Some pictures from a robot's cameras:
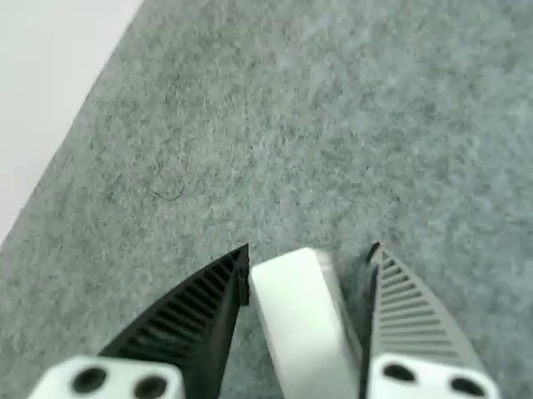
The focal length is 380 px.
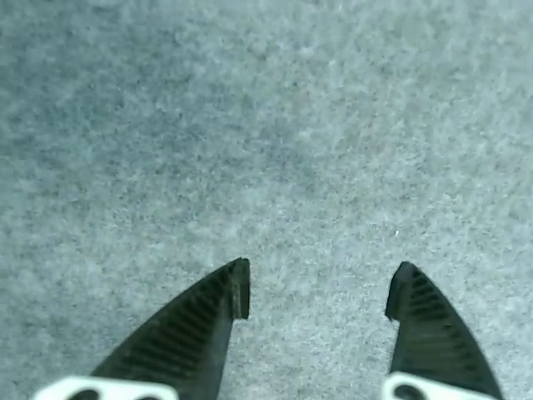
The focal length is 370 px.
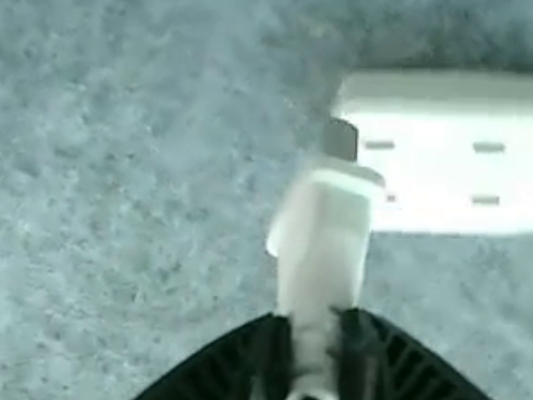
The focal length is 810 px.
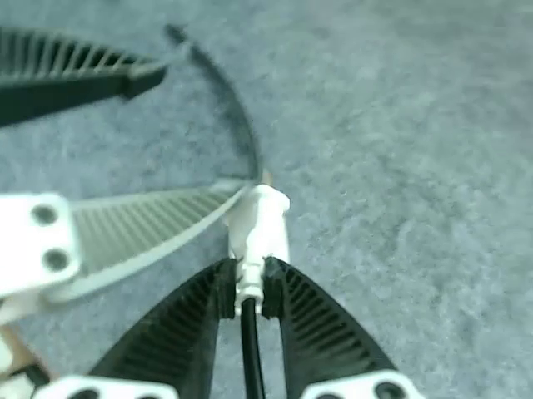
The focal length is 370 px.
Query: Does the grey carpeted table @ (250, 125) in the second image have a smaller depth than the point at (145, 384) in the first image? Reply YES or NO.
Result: NO
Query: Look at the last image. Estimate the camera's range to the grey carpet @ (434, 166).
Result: 21.6 centimetres
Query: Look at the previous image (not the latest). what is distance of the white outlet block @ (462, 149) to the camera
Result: 16.1 centimetres
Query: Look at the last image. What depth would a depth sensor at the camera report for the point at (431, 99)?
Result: 22.1 centimetres
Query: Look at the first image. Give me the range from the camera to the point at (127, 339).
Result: 8.5 centimetres
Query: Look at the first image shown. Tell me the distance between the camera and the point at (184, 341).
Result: 8.7 centimetres
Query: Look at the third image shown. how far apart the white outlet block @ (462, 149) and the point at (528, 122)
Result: 1.4 centimetres
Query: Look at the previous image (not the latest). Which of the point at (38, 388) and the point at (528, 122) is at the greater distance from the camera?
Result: The point at (38, 388)
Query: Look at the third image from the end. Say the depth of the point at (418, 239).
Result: 16.8 centimetres
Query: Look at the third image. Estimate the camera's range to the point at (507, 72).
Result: 16.9 centimetres
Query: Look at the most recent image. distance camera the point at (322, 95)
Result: 22.0 centimetres
